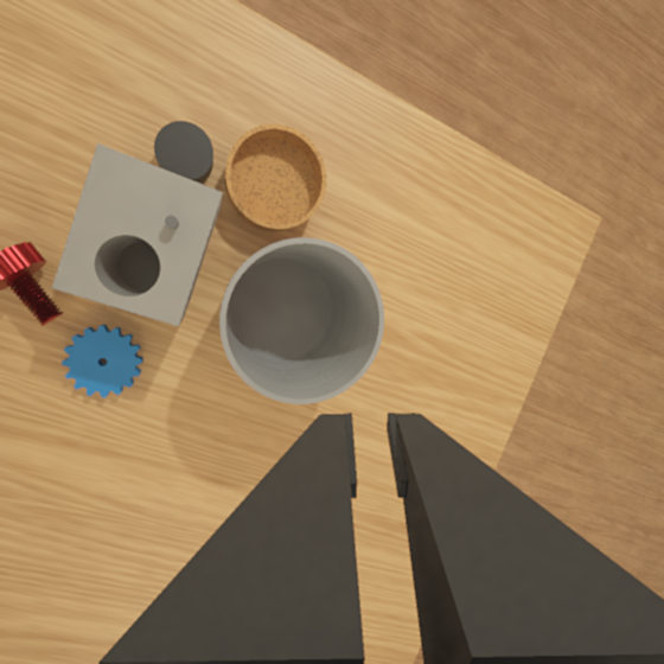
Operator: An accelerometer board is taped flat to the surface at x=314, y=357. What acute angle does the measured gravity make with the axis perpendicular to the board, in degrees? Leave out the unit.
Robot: 84
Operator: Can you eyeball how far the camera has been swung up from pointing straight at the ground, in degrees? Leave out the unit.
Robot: 17
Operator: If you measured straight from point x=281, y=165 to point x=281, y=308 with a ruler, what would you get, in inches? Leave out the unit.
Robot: 4.1
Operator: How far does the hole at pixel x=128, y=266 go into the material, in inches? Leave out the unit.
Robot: 2.5
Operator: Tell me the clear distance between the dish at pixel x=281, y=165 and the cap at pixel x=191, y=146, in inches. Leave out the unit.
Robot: 0.4
